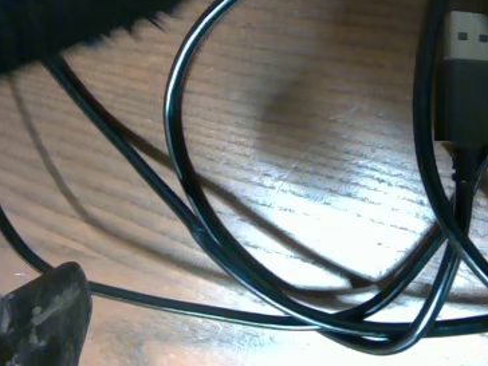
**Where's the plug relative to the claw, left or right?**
right

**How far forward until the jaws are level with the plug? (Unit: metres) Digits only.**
0.036

